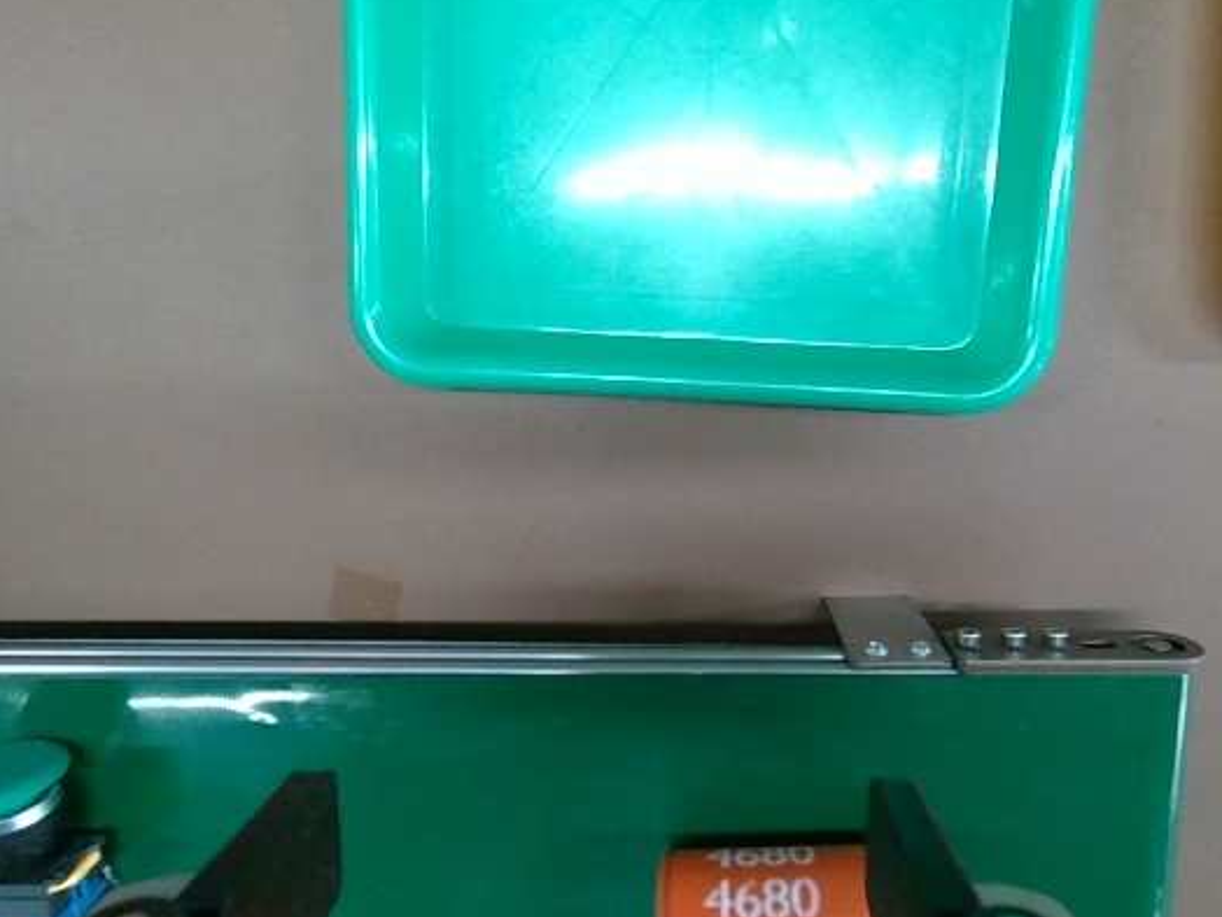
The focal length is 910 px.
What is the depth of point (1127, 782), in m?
0.300
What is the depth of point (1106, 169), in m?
0.324
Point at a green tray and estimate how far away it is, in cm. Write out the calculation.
Location: (745, 155)
Edge pixels: (350, 161), (1073, 161)
Apparent size = 1073 − 350 = 723 px
Physical size ≈ 25.0 cm
Distance from the camera = focal length × physical size / apparent size = 910 × 25.0 / 723 = 31.5 cm
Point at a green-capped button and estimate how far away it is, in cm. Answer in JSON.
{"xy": [8, 778], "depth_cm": 31.2}
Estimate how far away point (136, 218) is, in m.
0.352
